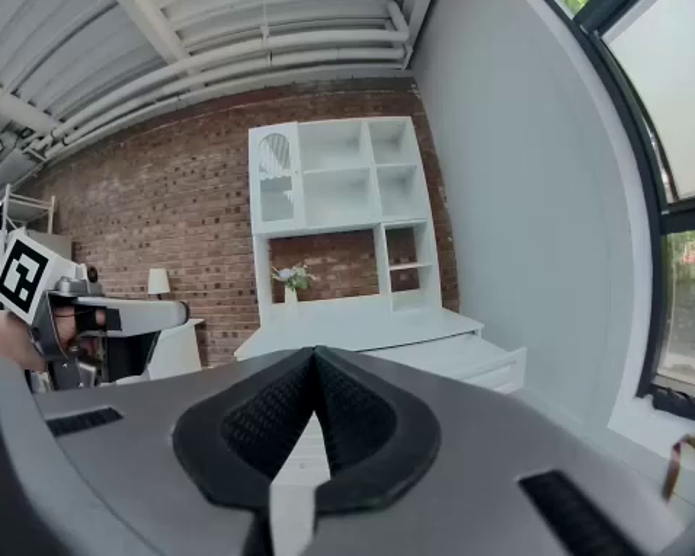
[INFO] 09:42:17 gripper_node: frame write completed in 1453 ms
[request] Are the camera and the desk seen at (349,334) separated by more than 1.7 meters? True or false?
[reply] false
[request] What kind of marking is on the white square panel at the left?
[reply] A black-and-white square marker pattern
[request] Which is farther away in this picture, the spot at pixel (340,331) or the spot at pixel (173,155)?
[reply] That would be the spot at pixel (173,155).
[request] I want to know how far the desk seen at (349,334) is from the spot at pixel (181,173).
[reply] That's roughly 1.73 meters.
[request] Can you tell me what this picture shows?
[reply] A gripper's dark jaws are in the foreground of a room with a white desk and hutch, a vase of flowers, a brick wall, a window, and another hand-held gripper on the left.
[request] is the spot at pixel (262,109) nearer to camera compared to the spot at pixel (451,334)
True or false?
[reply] false
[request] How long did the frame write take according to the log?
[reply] The frame write took 1453 ms.
